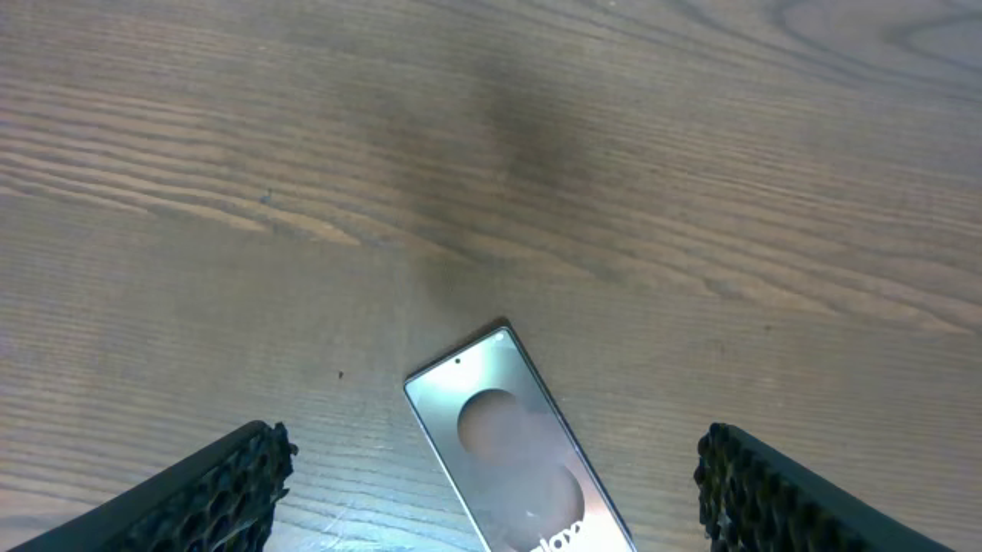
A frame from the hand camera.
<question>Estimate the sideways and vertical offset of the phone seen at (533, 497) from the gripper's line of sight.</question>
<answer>About 24 millimetres right and 188 millimetres down.</answer>
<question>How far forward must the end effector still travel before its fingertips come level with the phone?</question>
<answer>Still 147 millimetres.</answer>
